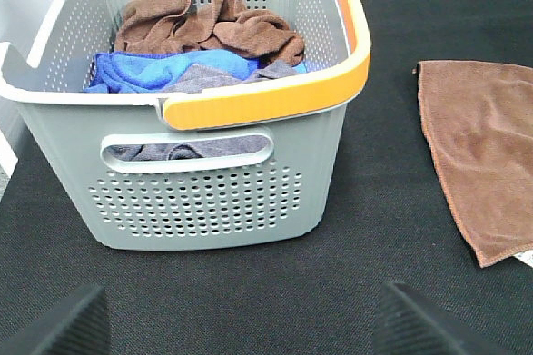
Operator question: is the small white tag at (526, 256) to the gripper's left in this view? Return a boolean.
False
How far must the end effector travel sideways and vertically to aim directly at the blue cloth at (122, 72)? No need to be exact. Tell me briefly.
Slide 123 mm left and 27 mm up.
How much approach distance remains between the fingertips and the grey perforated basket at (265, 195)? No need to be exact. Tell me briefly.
Around 244 mm forward.
